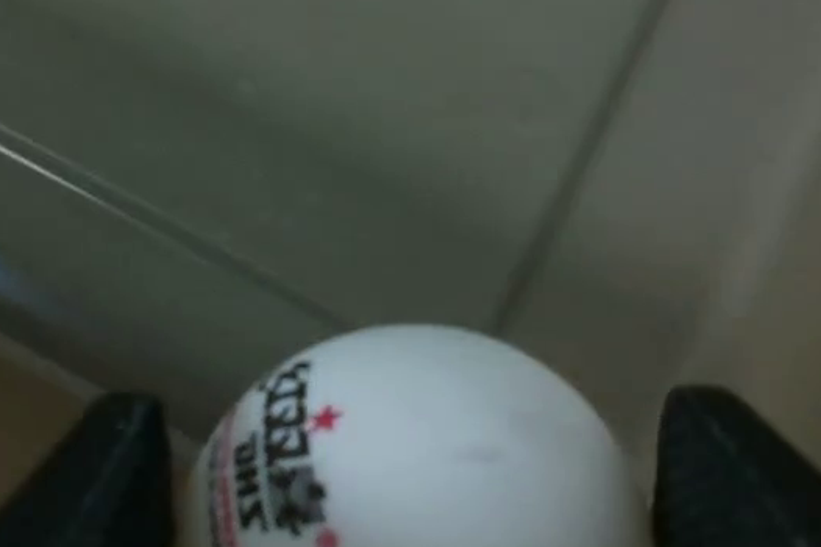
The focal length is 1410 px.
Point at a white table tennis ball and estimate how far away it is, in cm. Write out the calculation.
Pixel: (412, 508)
Edges: (183, 496), (639, 496)
Size in pixels = 639 − 183 = 456 px
Physical size ≈ 3.5 cm
Distance = focal length × physical size ÷ size in pixels = 1410 × 3.5 ÷ 456 = 10.8 cm
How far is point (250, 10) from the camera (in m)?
0.25
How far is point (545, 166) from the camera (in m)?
0.24
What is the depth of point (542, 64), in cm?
24.0
